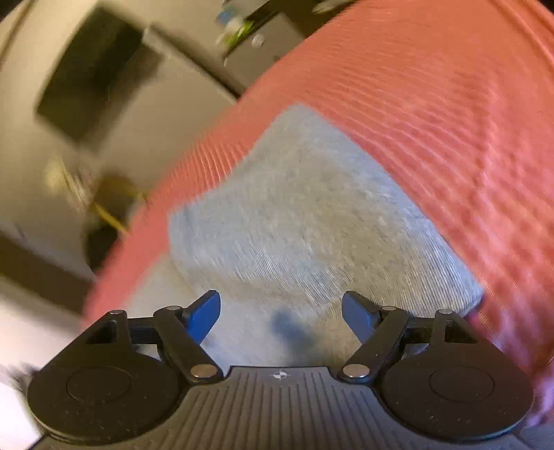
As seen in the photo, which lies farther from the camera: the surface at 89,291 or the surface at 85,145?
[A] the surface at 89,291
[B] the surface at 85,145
[A] the surface at 89,291
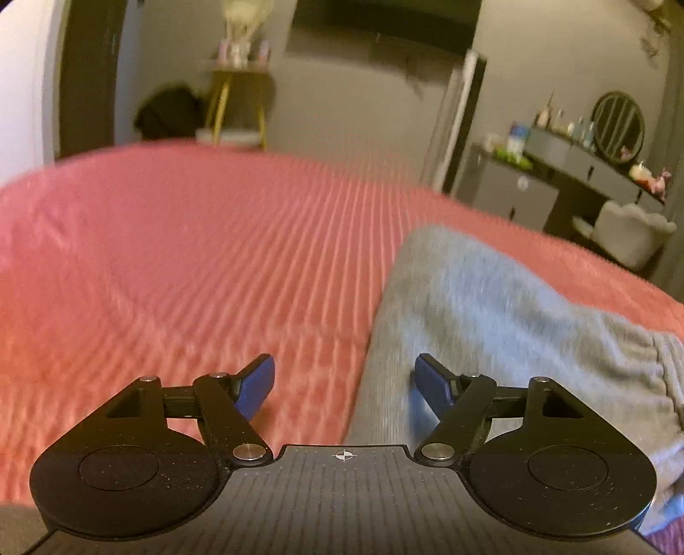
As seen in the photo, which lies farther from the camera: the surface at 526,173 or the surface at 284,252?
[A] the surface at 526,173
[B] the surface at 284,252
[A] the surface at 526,173
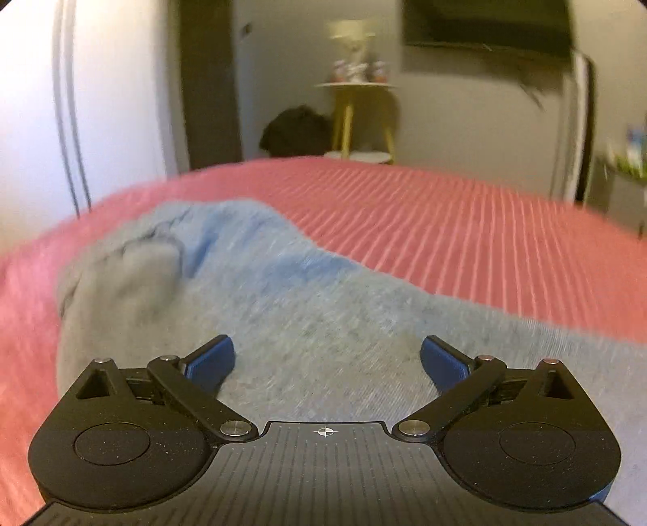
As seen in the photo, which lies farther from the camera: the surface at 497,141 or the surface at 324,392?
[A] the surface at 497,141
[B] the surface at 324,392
[A] the surface at 497,141
